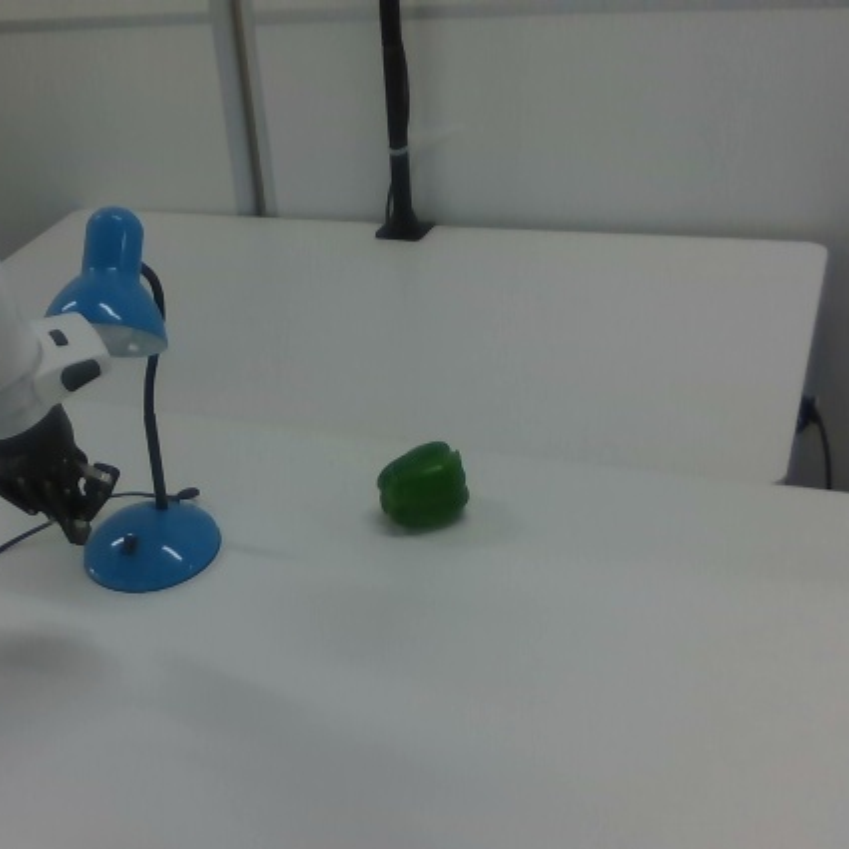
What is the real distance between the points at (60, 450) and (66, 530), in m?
0.12
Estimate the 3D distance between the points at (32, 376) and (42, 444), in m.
0.07
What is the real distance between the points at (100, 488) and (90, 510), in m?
0.04
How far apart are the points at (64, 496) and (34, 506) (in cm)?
3.5
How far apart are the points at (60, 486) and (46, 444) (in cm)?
6.6
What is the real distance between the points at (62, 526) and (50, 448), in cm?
12.4
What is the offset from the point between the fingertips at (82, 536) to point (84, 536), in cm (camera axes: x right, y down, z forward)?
0.4, -0.1, -1.5
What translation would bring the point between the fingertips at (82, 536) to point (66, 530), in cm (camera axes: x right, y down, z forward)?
-1.1, -0.6, -2.3
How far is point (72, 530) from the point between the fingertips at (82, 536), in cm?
2.7
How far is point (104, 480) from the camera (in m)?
1.00
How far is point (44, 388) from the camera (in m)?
0.92
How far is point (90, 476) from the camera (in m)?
1.00
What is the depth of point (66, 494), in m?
1.02
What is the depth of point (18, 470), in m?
0.96
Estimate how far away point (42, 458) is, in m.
0.96
